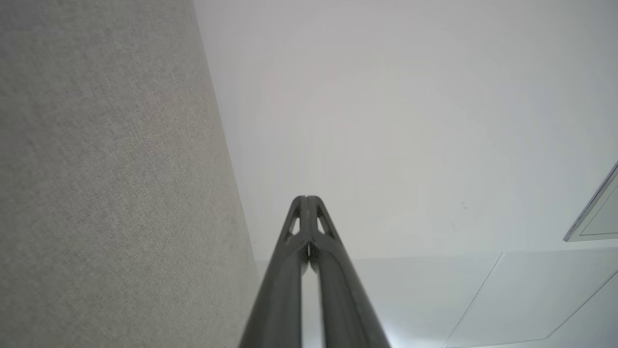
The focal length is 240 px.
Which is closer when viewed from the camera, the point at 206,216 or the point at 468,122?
the point at 206,216

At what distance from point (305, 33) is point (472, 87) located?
1.178ft

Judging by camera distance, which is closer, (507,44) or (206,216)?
(206,216)

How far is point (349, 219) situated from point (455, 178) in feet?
0.98

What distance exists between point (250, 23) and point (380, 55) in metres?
0.27

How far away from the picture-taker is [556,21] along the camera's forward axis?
15.85 inches

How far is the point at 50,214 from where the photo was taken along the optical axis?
0.415 ft

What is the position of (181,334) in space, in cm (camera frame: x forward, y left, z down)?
(24.1, 13.3, 17.8)

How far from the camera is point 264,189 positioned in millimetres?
673

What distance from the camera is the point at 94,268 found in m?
0.15

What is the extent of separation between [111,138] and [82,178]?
0.116 ft

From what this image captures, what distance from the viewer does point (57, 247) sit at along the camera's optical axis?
0.423 ft

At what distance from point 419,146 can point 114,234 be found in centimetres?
58.7

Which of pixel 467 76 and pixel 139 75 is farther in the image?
pixel 467 76

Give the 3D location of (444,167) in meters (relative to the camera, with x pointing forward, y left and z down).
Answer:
(0.596, -0.339, 0.008)

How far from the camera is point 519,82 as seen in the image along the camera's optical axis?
1.529 ft

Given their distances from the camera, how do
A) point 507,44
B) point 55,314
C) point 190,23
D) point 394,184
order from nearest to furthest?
point 55,314
point 190,23
point 507,44
point 394,184

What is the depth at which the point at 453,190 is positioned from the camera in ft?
2.06

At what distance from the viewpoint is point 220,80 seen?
1.760ft

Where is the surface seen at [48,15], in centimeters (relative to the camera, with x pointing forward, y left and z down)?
(12.6, 15.0, -8.5)

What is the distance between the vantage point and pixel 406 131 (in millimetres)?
563

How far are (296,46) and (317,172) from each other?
0.30 m

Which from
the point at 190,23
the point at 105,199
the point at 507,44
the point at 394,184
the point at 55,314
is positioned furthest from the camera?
the point at 394,184
